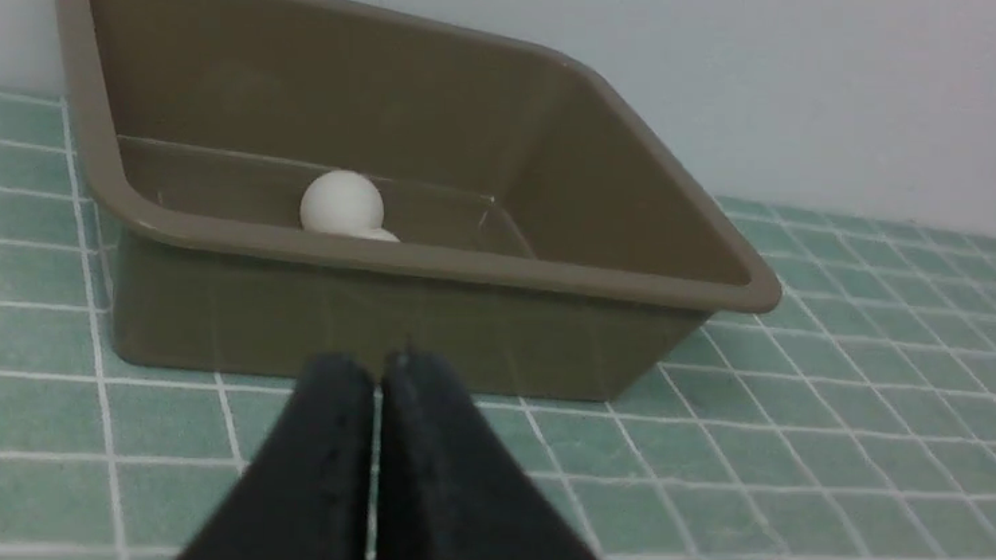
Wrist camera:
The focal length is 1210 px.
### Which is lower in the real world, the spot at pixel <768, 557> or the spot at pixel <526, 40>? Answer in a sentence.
The spot at pixel <768, 557> is lower.

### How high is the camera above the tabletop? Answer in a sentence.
The camera is at 31.4 centimetres.

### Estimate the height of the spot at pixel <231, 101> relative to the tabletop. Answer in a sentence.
It's 3.5 centimetres up.

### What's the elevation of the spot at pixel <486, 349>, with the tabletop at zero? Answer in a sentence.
It's 3.7 centimetres up.

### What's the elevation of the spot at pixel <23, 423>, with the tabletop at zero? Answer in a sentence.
Its height is 0.0 centimetres.

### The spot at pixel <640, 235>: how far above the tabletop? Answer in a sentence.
Its height is 6.4 centimetres.

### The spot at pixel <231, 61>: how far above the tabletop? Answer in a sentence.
It's 5.7 centimetres up.

